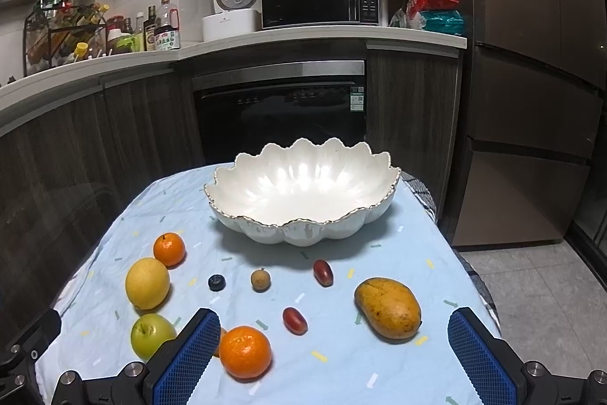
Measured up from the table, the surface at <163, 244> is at 0.03 m.
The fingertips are 0.11 m off the table.
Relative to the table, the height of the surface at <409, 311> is 0.03 m.
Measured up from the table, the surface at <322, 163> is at 0.03 m.
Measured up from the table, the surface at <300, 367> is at 0.00 m.
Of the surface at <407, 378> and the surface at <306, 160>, the surface at <407, 378> is lower.
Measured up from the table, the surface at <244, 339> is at 0.03 m.
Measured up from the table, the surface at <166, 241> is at 0.03 m.
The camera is 0.22 m above the table.
